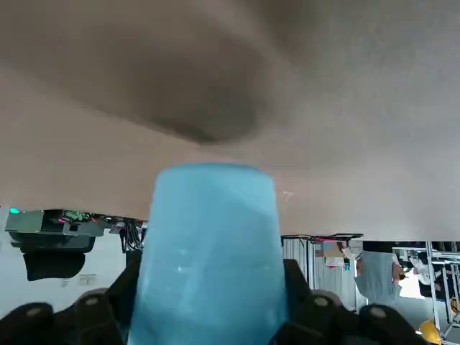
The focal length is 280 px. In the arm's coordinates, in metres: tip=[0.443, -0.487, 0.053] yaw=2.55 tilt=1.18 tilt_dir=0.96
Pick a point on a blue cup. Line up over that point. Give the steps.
Blue cup: at (209, 251)
Spot straight below the gripper: (223, 153)
Offset right in the picture ≈ 0.001 m
Offset up in the picture ≈ 0.057 m, ignoring height (the point only appears below the landing spot because of the viewpoint)
Picture right, in the arm's axes = (cos(yaw), sin(yaw)) = (cos(2.55), sin(2.55)) = (-0.830, 0.558)
Picture up, in the arm's axes = (-sin(yaw), cos(yaw)) = (-0.558, -0.830)
Move = offset right * picture right + offset up * picture up = 0.001 * (-0.830, 0.558) + 0.057 * (-0.558, -0.830) = (-0.033, -0.047) m
New position = tip + move = (0.443, -0.487) + (-0.033, -0.047) = (0.410, -0.534) m
Distance to move = sqrt((-0.033)^2 + (-0.047)^2) = 0.057 m
Lined up already (within 0.02 m)? 0.057 >= 0.02, so no
